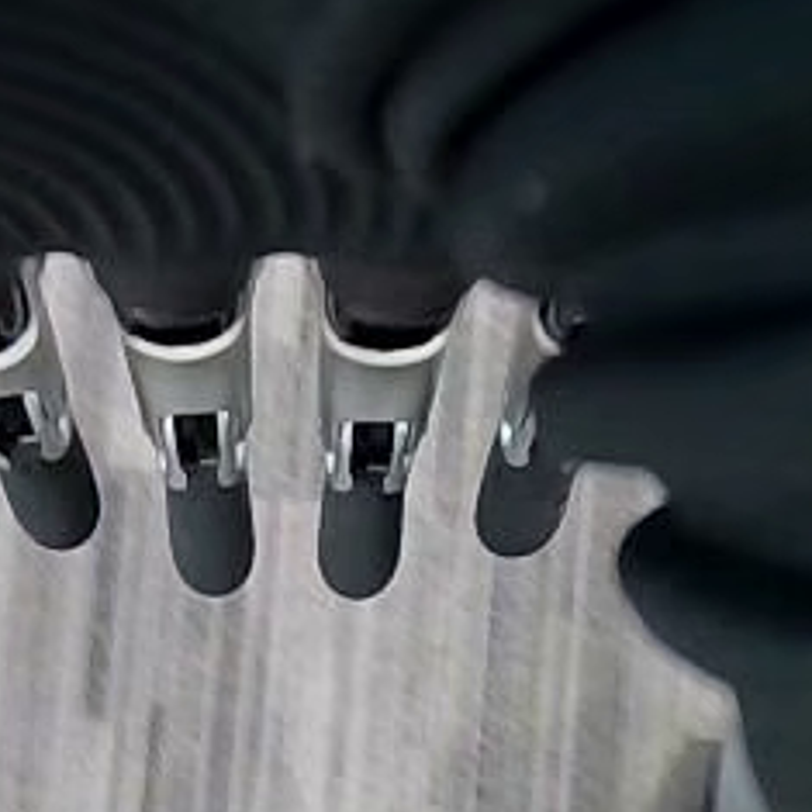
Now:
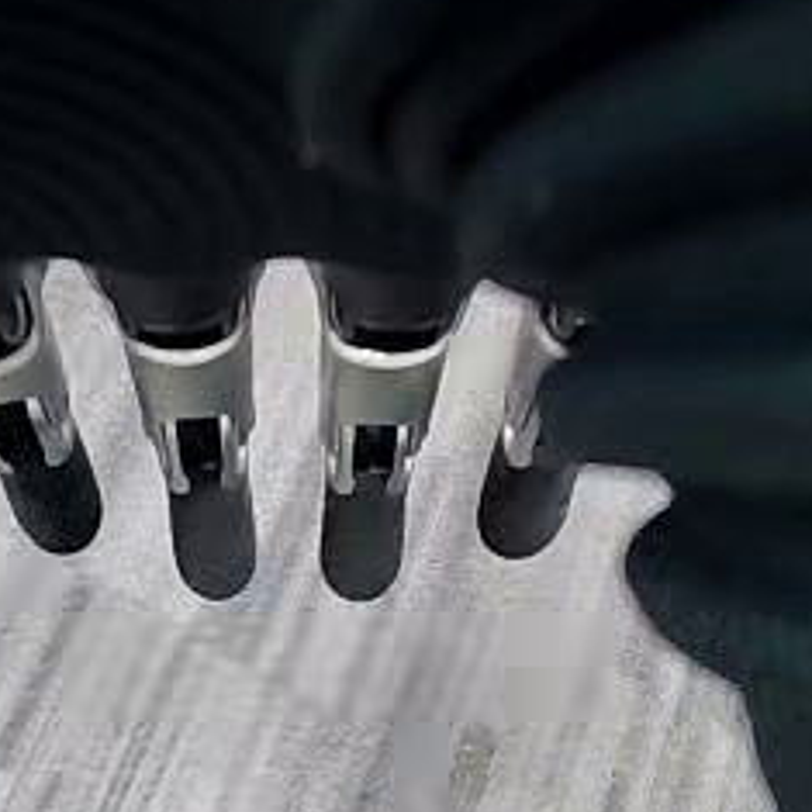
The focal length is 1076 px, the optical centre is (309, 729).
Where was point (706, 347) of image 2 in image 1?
on the gripper
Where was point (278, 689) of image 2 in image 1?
hidden
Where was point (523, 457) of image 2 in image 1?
on the gripper
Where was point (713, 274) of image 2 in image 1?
on the gripper
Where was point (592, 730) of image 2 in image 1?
hidden
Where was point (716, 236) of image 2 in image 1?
on the gripper
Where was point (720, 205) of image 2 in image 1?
on the gripper
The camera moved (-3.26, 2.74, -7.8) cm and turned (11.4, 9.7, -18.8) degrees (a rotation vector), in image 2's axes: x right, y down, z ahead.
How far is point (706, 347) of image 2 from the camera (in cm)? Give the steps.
Same point in image 1: it moves with the camera, so can't triangulate
Estimated depth ≈ 5.8 cm
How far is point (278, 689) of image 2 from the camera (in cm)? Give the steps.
Same point in image 1: hidden, so can't triangulate
Estimated depth ≈ 64.6 cm
